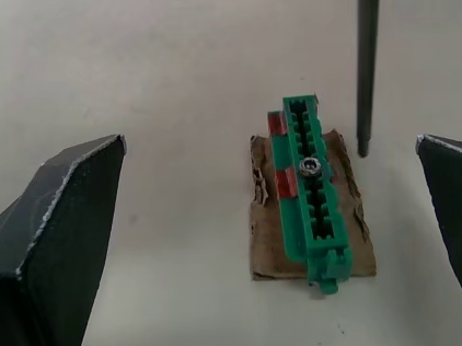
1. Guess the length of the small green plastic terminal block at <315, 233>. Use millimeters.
49 millimeters
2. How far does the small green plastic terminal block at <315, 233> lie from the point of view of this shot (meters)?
0.10 meters
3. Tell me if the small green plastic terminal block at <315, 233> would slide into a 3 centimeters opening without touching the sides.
yes
